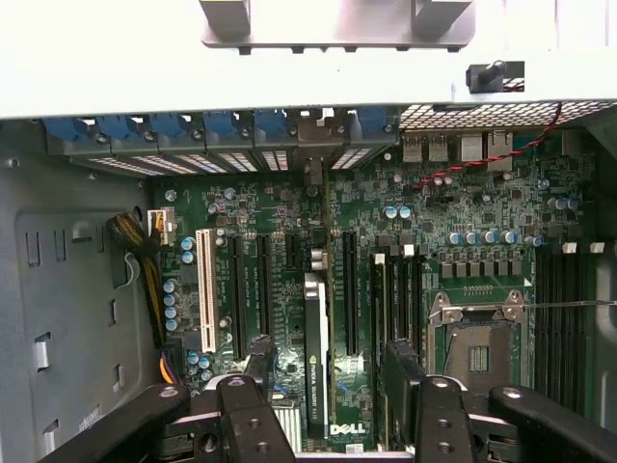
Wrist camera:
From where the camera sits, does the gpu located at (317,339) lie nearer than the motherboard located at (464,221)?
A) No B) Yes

B) Yes

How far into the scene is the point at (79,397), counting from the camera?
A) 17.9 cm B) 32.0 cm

A) 17.9 cm

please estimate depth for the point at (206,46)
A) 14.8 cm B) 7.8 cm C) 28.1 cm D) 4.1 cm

C) 28.1 cm

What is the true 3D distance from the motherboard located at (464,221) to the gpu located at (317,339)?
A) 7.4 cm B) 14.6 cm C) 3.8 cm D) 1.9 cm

B) 14.6 cm

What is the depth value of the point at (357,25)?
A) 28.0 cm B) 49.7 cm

A) 28.0 cm

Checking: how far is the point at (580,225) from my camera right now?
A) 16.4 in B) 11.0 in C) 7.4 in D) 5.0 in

B) 11.0 in

